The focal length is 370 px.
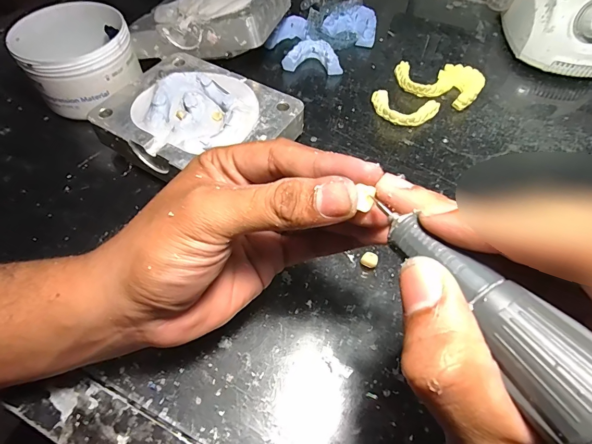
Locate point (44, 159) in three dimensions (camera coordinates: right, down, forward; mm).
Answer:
(-210, -52, 307)

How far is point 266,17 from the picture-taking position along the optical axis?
1.084 feet

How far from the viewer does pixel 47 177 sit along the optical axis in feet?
0.974

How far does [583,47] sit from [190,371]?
44.3 centimetres

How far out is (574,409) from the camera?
82 mm

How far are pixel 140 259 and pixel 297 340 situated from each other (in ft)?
0.381

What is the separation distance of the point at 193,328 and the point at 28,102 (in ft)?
1.021

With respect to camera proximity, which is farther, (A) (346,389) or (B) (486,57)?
(B) (486,57)

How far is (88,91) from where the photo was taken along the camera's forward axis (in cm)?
31.3

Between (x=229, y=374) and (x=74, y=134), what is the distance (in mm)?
253

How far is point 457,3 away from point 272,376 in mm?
493

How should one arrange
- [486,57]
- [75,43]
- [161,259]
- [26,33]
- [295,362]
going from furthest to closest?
1. [486,57]
2. [75,43]
3. [26,33]
4. [295,362]
5. [161,259]

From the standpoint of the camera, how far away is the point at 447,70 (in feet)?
1.207

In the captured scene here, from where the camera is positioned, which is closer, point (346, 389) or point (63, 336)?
point (63, 336)

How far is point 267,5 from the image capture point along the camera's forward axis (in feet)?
1.091

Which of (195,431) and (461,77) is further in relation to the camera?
(461,77)

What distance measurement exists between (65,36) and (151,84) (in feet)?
0.383

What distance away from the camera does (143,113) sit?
0.293 meters

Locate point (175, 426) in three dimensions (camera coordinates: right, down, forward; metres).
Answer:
(-0.066, 0.113, 0.203)

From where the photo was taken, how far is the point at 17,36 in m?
0.314

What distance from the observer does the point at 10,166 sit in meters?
0.302

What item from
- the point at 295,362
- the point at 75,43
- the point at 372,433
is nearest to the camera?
the point at 372,433

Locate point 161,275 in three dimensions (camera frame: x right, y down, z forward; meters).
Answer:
(-0.056, 0.022, 0.153)
